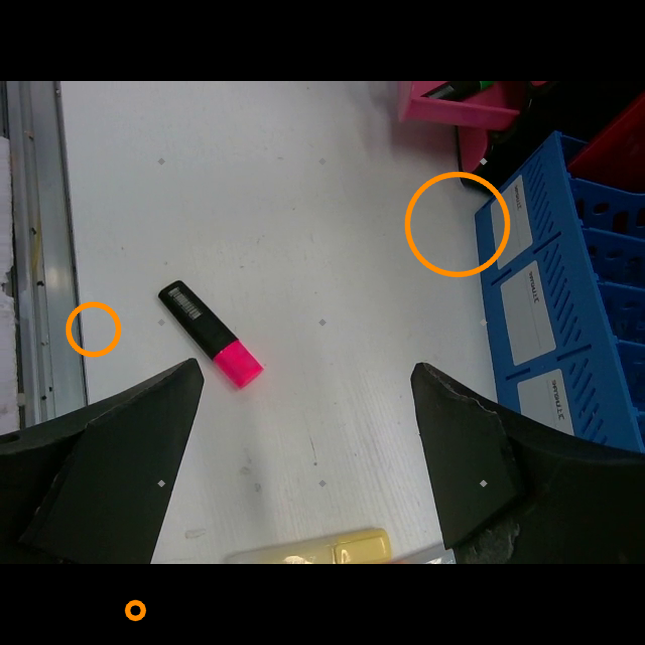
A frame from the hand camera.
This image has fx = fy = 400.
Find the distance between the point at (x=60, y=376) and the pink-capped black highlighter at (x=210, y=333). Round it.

~11 cm.

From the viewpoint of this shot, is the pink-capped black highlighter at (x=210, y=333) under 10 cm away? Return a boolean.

False

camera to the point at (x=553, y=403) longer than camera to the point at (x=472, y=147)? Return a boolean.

False

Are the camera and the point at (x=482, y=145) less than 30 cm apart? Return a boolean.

False

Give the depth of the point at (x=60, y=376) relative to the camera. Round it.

~29 cm.

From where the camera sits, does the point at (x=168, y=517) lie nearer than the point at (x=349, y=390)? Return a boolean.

True

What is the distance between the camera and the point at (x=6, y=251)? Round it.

~31 cm.

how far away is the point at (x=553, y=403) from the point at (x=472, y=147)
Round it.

~32 cm.

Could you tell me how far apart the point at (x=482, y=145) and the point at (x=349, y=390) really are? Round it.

~32 cm.

